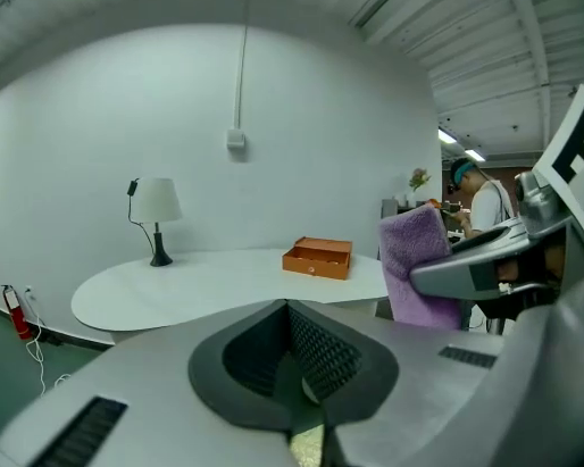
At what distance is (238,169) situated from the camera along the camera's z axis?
2.697ft

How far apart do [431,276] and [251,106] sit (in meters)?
1.030

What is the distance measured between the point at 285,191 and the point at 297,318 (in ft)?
2.868

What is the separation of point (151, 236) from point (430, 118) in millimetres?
2446

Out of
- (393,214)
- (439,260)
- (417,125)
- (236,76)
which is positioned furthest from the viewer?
(417,125)

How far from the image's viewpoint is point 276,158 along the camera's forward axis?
34.36 inches

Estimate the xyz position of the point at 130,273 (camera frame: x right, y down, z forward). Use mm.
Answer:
(-647, 176, 530)

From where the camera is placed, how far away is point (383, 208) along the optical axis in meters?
1.153

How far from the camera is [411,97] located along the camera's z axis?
1.120m

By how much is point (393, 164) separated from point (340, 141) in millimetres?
506

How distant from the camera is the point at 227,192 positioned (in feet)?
2.723

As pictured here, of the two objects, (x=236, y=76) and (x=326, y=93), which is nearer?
(x=236, y=76)

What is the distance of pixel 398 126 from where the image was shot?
110.5cm

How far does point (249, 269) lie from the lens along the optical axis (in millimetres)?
672

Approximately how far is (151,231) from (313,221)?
886mm

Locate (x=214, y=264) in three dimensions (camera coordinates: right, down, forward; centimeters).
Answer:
(-33.6, 13.8, 70.6)

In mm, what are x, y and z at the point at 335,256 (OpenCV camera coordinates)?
(182, 96, 707)

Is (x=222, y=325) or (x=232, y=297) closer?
(x=222, y=325)

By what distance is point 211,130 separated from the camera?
73.6cm

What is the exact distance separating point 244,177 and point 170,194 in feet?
1.233

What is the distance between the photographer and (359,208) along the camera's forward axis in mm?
1104

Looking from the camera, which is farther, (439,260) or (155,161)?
(155,161)

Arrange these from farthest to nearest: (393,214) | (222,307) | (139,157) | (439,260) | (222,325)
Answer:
1. (393,214)
2. (139,157)
3. (222,307)
4. (439,260)
5. (222,325)
